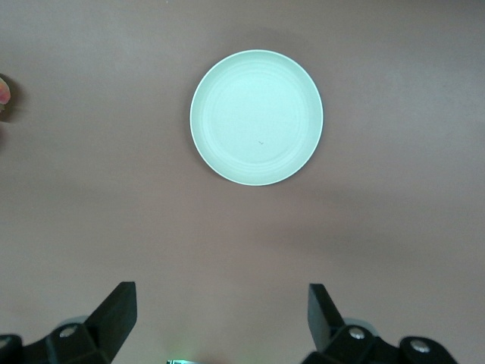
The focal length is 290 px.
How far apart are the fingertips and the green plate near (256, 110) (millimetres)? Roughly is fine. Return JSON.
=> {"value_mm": 396}
